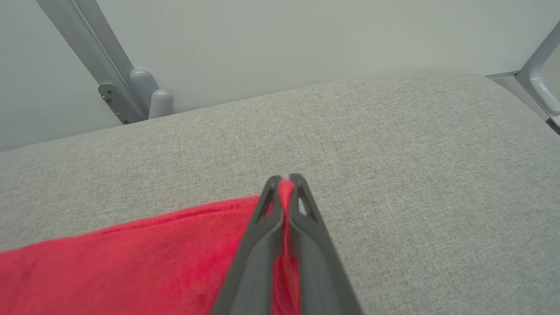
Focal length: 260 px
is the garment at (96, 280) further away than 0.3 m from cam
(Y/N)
N
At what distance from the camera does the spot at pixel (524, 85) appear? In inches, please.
27.5 in
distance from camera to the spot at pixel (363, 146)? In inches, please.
8.4 in
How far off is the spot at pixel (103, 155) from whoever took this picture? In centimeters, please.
22.4 cm
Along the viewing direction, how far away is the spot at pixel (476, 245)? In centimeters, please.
16.6 cm
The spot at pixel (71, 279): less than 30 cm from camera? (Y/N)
Y
